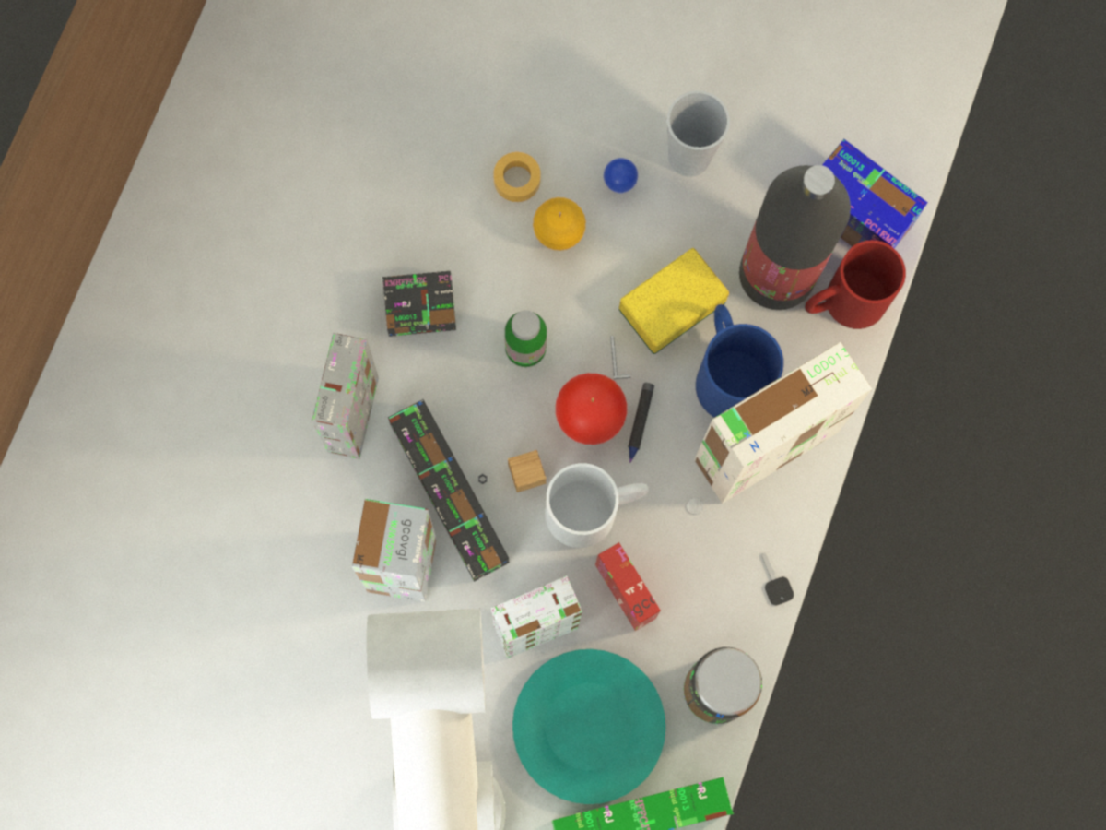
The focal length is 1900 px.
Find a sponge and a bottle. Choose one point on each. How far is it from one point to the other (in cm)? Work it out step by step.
Sponge: at (673, 301), depth ≈ 210.8 cm
Bottle: at (794, 236), depth ≈ 191.4 cm
Gap in the image plane ≈ 12.2 cm
Depth gap = 210.8 − 191.4 = 19.4 cm
Total distance = √(gap in the image plane² + depth gap²) = √(12.2² + 19.4²) = 22.9 cm
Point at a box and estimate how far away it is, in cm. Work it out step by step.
Position in the image: (449, 490)
Edges: (405, 409), (492, 571)
Size in the image = √((492 − 405)² + (571 − 409)²) = 184 px
Real size ≈ 20.2 cm
Depth = focal length × real size ÷ size in the image = 1900 × 20.2 ÷ 184 = 208.6 cm
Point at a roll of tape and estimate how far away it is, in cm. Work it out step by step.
Position in the image: (523, 163)
Edges: (517, 152), (517, 201)
Size in the image = 201 − 152 = 49 px
Real size ≈ 5.7 cm
Depth = focal length × real size ÷ size in the image = 1900 × 5.7 ÷ 49 = 221.0 cm
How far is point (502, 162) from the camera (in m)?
2.162
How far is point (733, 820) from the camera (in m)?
2.946
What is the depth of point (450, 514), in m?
2.051
